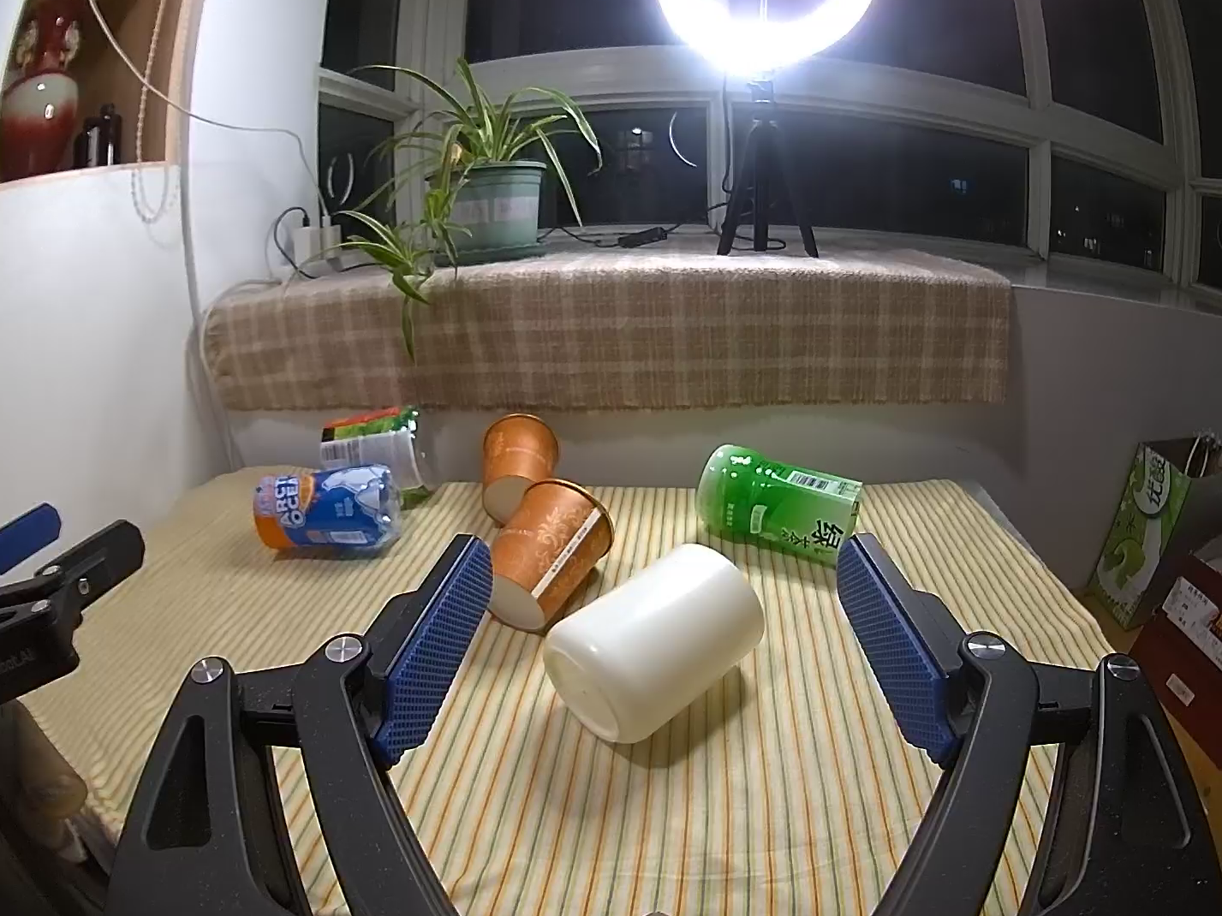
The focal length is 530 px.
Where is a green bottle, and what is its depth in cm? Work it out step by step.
Pixel: (778, 507)
Endpoints: (764, 546), (789, 464)
Apparent span = √((789 - 764)² + (546 - 464)²) = 86 px
Actual span ≈ 6.3 cm
Distance from the camera = focal length · actual span / apparent span = 530 · 6.3 / 86 = 38.8 cm
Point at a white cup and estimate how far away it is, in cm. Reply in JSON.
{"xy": [657, 645], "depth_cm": 21.7}
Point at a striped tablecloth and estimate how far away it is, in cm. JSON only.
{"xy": [676, 815], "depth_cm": 18.4}
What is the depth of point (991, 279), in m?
0.446
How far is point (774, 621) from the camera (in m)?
0.310
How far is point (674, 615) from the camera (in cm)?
23.0
